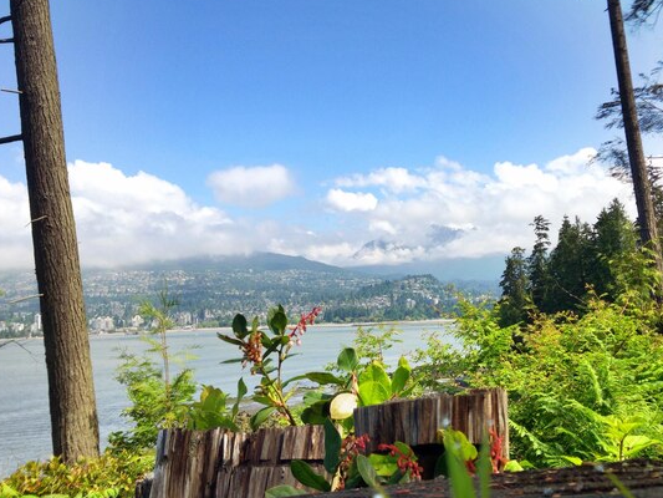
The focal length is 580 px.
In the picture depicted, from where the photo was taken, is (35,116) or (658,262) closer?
(35,116)

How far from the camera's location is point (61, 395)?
575 cm

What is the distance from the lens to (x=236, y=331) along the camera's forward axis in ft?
7.48

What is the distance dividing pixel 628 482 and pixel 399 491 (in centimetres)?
32

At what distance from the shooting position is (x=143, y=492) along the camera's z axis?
220cm

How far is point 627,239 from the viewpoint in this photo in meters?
31.2

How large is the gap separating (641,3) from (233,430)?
13771 millimetres

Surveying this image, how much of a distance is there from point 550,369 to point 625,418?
223cm

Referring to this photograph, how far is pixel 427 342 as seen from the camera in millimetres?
6239

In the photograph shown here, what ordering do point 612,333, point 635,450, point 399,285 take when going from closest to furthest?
point 635,450 → point 612,333 → point 399,285

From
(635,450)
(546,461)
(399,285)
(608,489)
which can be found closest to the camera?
(608,489)

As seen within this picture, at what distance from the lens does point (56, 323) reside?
5.81m

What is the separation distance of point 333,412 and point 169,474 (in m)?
0.61

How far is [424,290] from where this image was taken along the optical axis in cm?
6058

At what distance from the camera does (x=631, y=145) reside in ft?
38.4

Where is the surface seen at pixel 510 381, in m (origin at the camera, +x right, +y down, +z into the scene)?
(1.43, 1.06, 4.62)

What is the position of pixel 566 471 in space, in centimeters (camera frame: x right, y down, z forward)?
(34, 32, 85)

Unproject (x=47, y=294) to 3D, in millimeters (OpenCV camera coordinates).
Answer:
(-2853, 455, 5831)

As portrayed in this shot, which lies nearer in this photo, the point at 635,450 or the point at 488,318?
the point at 635,450

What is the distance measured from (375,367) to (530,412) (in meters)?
2.05

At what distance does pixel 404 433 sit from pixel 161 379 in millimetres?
8446

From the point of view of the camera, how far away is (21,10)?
19.8 ft

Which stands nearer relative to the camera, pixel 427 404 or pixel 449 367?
pixel 427 404
